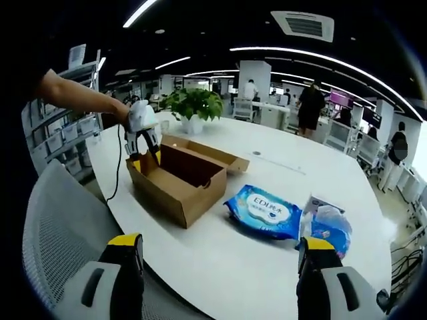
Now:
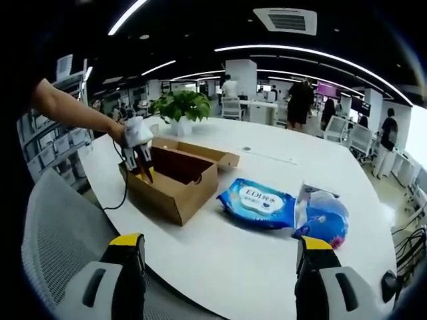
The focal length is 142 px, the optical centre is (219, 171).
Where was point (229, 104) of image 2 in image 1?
[241, 104]
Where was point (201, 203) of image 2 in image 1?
[207, 207]
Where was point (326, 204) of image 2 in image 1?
[332, 219]
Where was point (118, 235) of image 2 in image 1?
[121, 233]
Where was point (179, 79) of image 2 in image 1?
[193, 76]
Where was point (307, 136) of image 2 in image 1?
[317, 144]
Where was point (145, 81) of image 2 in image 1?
[159, 75]
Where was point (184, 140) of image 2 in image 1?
[194, 139]
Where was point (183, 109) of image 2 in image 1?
[195, 108]
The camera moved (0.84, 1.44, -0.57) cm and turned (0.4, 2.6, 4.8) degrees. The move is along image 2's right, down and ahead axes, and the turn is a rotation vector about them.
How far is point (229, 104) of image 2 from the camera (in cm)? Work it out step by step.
Same point in image 1: (241, 104)
Lens distortion: too large to triangulate
Depth ~ 322.0 cm
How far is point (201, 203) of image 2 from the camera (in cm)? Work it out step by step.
Same point in image 1: (207, 207)
Lens distortion: small
Corrected for the turn = (207, 207) rotated by (-0.4, -2.6, -4.8) degrees = (204, 209)
Shift in y = 209 - 203 = 6 px, too small to triangulate
Depth ~ 34.3 cm
